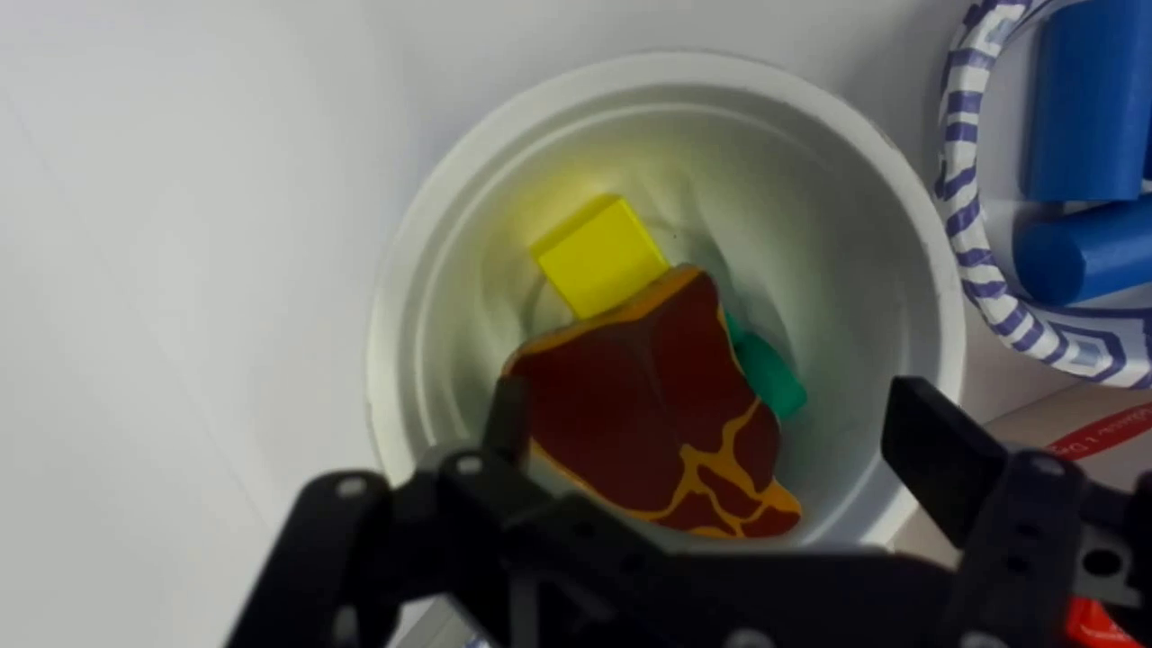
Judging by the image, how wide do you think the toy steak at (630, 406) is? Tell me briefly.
For the toy steak at (630, 406), the width is 6.0 cm.
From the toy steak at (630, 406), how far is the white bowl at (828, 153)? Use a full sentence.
The vector from the toy steak at (630, 406) to the white bowl at (828, 153) has a length of 8.4 cm.
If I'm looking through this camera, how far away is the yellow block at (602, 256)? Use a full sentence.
The yellow block at (602, 256) has a depth from the camera of 19.0 cm.
